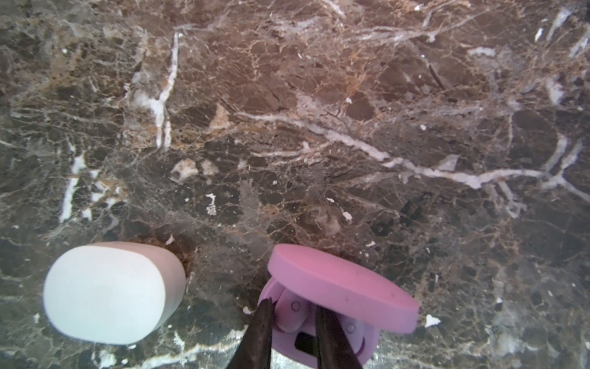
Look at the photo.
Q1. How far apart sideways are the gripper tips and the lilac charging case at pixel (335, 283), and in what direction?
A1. right: 0.014 meters

